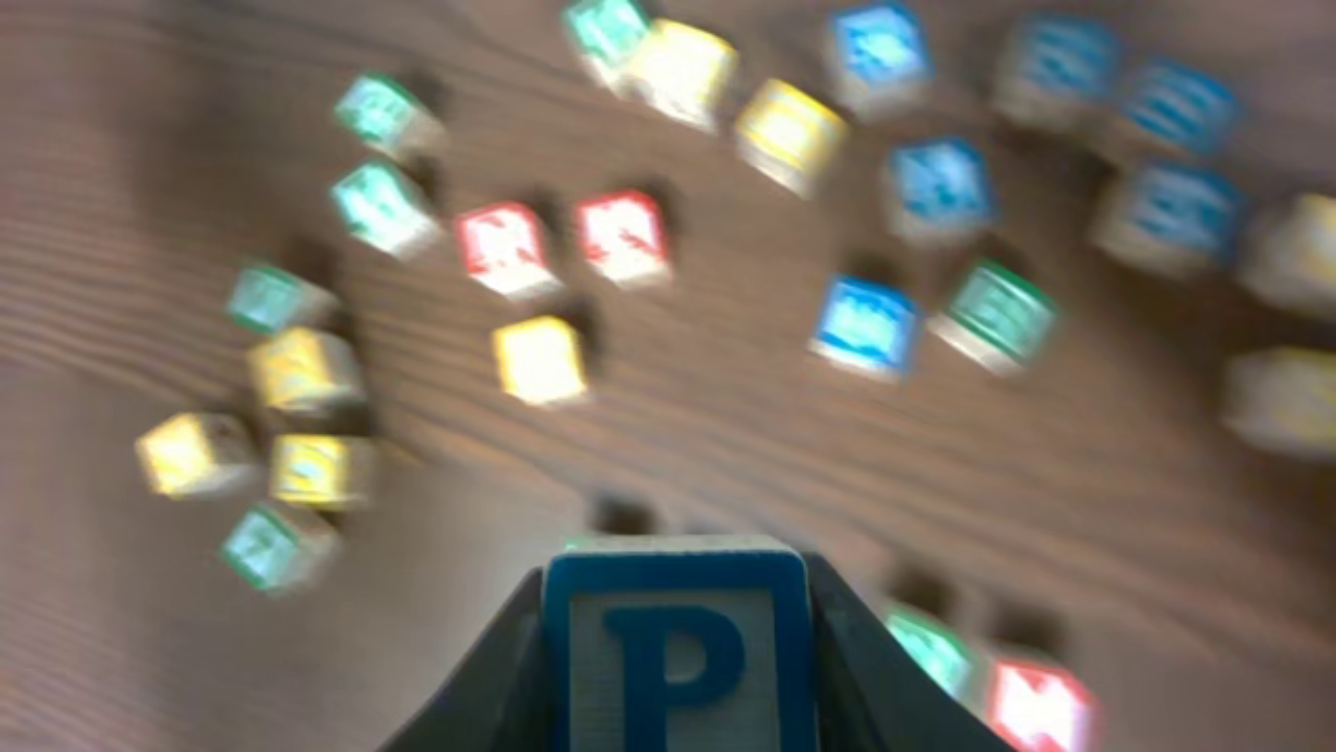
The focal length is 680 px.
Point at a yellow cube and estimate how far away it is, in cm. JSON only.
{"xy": [539, 364], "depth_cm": 30.1}
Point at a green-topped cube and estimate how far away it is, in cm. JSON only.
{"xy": [378, 197], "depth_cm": 32.3}
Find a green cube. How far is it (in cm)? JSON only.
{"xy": [925, 638], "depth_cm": 26.5}
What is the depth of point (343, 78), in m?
0.369
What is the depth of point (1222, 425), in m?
0.285
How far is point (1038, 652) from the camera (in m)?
0.285
